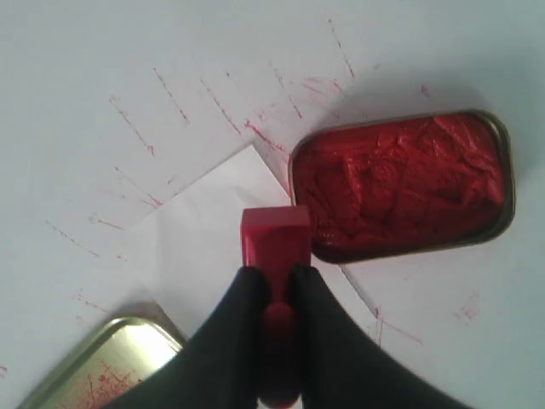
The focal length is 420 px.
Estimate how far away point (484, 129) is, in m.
0.258
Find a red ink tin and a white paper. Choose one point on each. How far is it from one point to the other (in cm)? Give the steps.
Red ink tin: pixel (404, 182), depth ≈ 26.3 cm
White paper: pixel (205, 247), depth ≈ 26.6 cm
Offset across the image ≈ 13.2 cm
Depth offset = 26.6 - 26.3 = 0.3 cm
Straight-line distance = √(offset across the image² + depth offset²) = √(13.2² + 0.3²) = 13.2 cm
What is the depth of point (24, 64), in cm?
25.3
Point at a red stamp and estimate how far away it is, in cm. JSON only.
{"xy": [274, 247], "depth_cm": 11.1}
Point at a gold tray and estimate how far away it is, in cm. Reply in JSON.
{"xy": [103, 371], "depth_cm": 26.7}
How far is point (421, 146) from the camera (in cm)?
26.0
